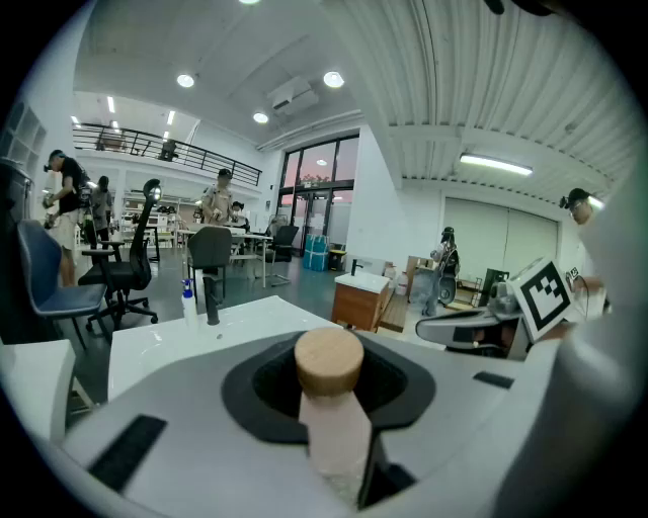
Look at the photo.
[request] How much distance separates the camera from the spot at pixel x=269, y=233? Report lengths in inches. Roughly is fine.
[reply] 206 inches
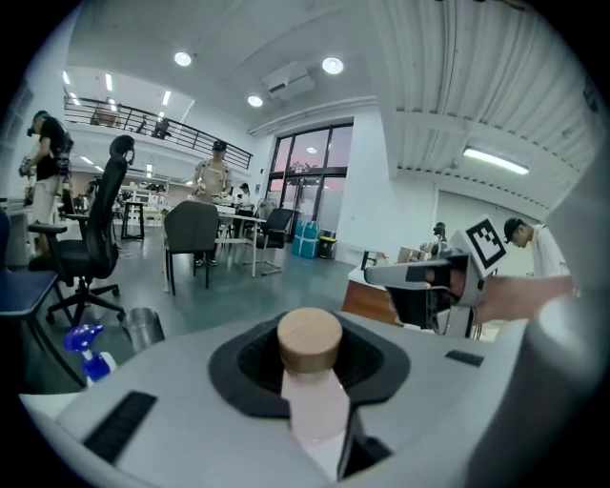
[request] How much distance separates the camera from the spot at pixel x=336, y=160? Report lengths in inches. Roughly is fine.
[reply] 160 inches
